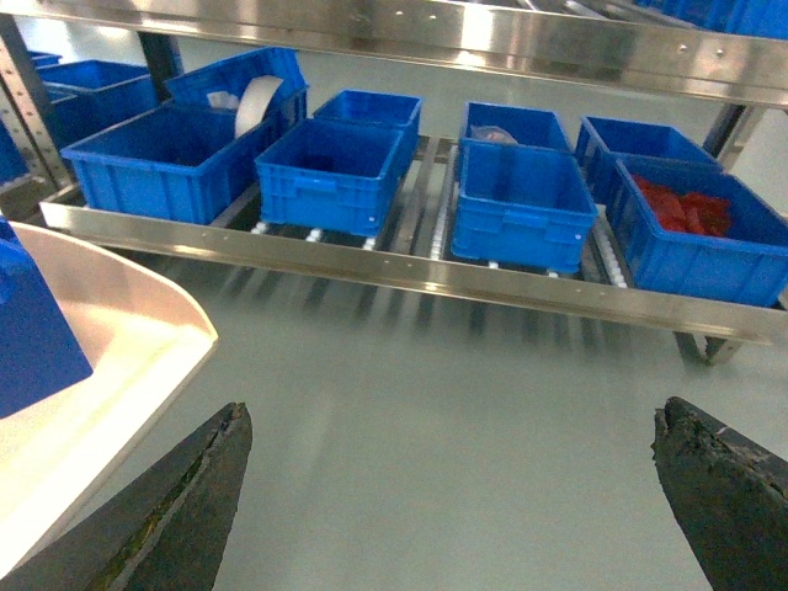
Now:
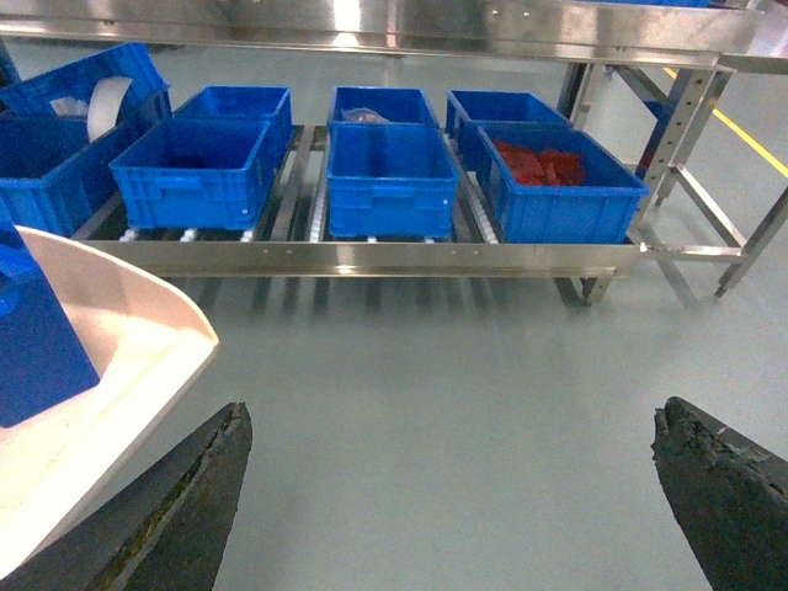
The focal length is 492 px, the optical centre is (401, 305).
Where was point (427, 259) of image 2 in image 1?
[549, 293]
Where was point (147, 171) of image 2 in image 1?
[287, 170]
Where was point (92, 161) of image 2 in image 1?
[238, 155]
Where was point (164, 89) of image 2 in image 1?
[303, 90]
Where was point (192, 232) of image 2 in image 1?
[318, 232]
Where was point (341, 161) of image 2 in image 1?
[471, 180]
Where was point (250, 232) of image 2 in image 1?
[372, 240]
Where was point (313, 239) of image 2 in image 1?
[434, 256]
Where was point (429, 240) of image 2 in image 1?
[552, 274]
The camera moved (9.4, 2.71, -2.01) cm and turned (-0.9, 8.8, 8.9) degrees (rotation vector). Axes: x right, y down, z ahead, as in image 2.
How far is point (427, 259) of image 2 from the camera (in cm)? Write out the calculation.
Match in image 1: (549, 293)
Lens distortion: small
Without the rotation = (549, 293) rotated by (0.9, -8.8, -8.9) degrees = (466, 270)
Disparity in x = 466 - 427 = 39 px
Pixels from centre = 466 - 401 = 65 px
Depth = (focal length × move right - pixels from centre × move ahead) / disparity = (492 × 9.4 - 65 × (-2.01)) / 39 = (4624.8 - (-130.65)) / 39 = 4755.45 / 39 = 121.9 cm
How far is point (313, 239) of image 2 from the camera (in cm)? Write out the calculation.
Match in image 1: (434, 256)
Lens distortion: small
Without the rotation = (434, 256) rotated by (0.9, -8.8, -8.9) degrees = (350, 249)
Disparity in x = 350 - 313 = 37 px
Pixels from centre = 350 - 401 = -51 px
Depth = (focal length × move right - pixels from centre × move ahead) / disparity = (492 × 9.4 - (-51) × (-2.01)) / 37 = (4624.8 - 102.51) / 37 = 4522.29 / 37 = 122.2 cm
